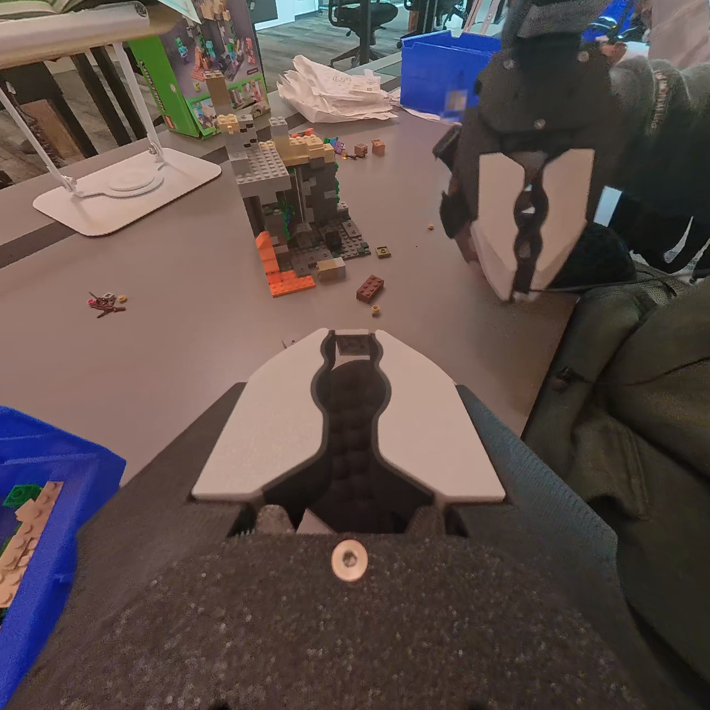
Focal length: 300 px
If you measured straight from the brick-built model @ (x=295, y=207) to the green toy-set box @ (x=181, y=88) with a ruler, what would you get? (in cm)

~35.0 centimetres

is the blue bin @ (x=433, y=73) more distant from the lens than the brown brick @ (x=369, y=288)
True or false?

True

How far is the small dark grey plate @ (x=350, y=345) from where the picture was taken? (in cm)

~14.4 centimetres

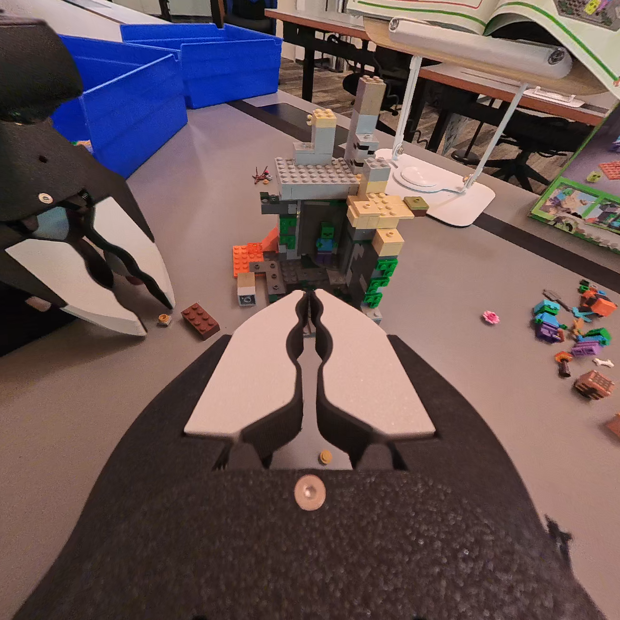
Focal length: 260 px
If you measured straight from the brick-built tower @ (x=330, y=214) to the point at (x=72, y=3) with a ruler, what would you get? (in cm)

~152.0 centimetres

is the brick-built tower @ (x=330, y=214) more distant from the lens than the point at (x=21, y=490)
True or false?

True

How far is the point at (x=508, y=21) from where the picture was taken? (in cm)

~25.1 centimetres

